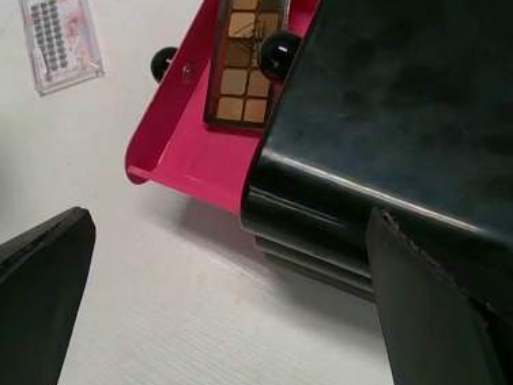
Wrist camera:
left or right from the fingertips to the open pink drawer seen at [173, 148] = left
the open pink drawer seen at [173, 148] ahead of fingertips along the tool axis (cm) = 16.3
